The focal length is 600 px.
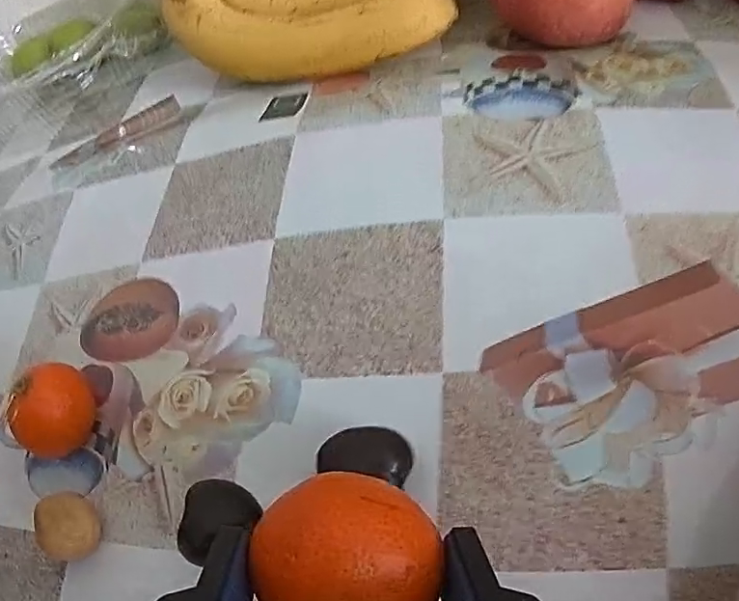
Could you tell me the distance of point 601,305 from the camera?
0.181 metres

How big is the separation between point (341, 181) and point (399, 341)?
81 mm

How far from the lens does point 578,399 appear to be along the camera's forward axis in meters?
0.166

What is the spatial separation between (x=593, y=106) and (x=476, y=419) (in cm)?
15.0

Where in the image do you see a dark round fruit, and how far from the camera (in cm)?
(364,456), 15.5 cm

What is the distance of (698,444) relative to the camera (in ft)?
0.489

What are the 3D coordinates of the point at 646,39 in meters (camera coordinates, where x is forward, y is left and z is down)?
(0.258, -0.140, -0.138)

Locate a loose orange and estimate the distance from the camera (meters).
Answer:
(50, 409), 0.187 meters

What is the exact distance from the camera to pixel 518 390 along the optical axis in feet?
0.567

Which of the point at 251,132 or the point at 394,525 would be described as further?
the point at 251,132

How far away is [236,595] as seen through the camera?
91 millimetres

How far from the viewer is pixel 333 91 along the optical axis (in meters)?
0.284

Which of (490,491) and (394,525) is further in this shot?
(490,491)

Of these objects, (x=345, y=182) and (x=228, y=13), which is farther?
(x=228, y=13)

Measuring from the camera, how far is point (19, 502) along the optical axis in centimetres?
19.8

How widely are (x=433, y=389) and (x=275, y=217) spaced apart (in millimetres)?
103

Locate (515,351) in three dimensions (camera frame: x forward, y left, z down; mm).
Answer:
(180, -45, 15)

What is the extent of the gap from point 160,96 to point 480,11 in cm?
19.8

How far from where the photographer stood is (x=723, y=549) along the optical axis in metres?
0.131
